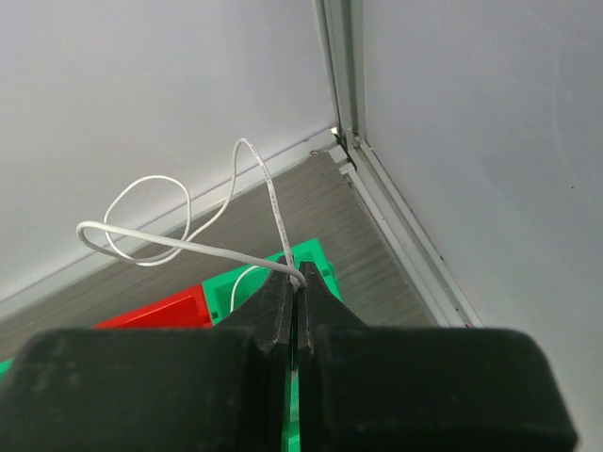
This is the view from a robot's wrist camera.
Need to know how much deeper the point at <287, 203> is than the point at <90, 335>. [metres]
Roughly 0.418m.
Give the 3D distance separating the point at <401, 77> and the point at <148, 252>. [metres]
Roughly 0.361m.
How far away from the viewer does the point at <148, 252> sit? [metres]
Roughly 0.468m.
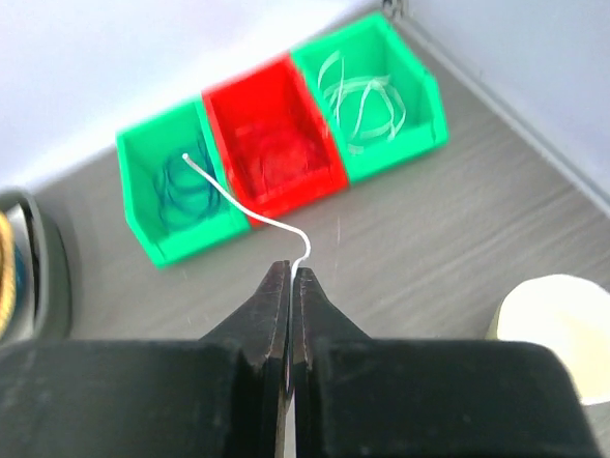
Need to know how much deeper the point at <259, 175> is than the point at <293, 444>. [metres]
Roughly 0.147m.
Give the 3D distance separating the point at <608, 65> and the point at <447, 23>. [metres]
Roughly 0.252m.
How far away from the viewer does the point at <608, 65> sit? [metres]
Roughly 0.381m.
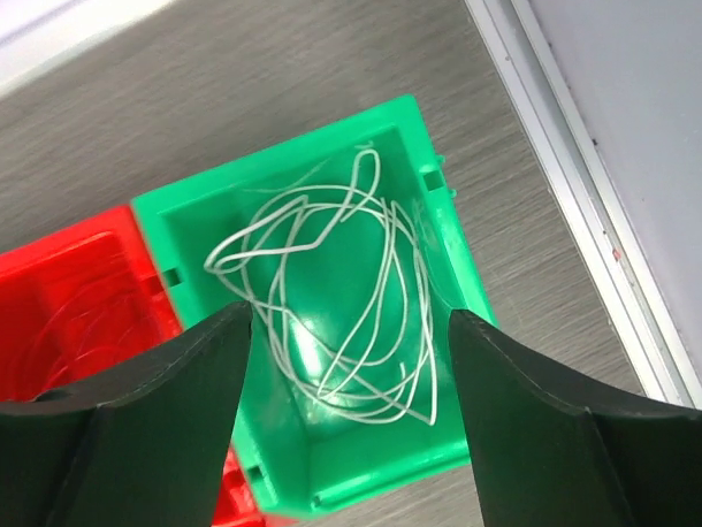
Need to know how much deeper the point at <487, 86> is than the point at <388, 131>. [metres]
Roughly 0.071m.
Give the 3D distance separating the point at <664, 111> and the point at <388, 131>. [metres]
Roughly 0.144m.
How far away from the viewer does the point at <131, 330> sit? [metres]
Roughly 0.262m.
